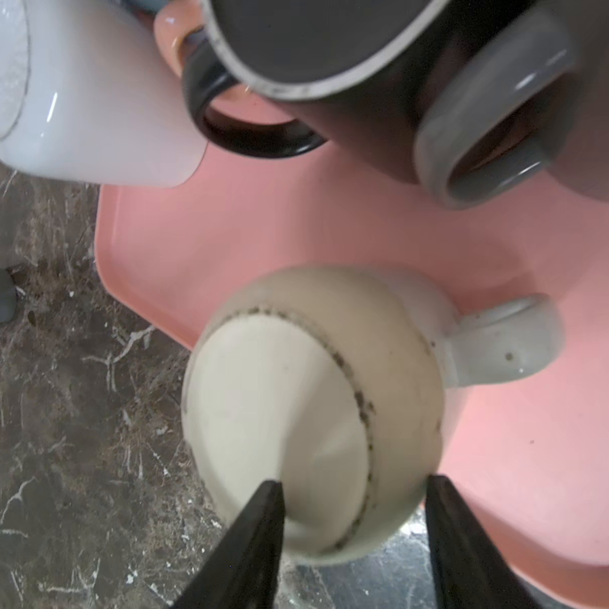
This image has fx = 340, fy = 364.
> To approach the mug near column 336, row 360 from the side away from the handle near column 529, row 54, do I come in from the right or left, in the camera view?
left
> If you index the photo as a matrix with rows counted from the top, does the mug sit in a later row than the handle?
yes
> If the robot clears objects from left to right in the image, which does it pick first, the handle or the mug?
the mug
